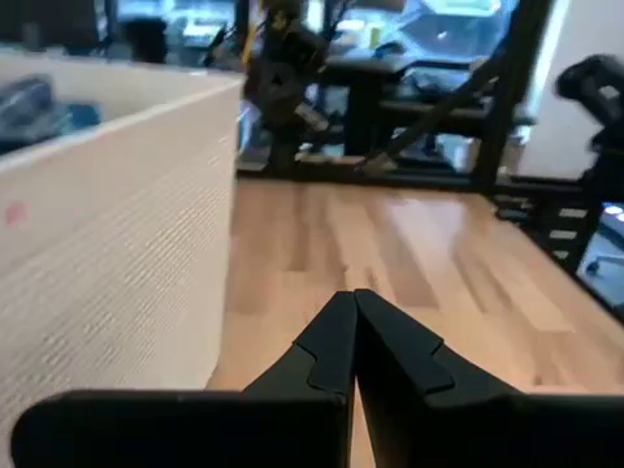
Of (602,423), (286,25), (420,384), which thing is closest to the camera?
(602,423)

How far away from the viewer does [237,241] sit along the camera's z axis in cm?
55.2

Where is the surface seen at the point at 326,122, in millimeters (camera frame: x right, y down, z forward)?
(20, -150, 570)

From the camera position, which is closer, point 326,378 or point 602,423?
point 602,423

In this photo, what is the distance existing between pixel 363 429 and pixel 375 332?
26.7cm

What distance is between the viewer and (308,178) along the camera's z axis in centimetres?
78.1

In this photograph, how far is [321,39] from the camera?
0.522 m

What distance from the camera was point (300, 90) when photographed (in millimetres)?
534

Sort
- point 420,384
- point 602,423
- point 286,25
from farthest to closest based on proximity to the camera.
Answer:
point 286,25, point 420,384, point 602,423

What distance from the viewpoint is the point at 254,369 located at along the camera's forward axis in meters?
0.355

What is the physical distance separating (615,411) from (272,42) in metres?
0.560

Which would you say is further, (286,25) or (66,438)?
(286,25)

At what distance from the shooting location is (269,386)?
2.34 inches

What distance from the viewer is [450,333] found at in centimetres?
41.4

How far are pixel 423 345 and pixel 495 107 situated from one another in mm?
830

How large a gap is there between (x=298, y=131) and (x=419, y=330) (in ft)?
1.707

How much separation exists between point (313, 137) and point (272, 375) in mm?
538

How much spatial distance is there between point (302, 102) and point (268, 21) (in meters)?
0.112

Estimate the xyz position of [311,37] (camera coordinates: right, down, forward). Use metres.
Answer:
(-0.001, -0.243, 0.521)

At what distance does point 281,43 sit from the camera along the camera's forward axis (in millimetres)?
526

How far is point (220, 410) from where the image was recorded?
0.113 feet

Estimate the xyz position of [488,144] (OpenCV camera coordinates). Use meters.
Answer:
(0.339, -0.172, 0.817)
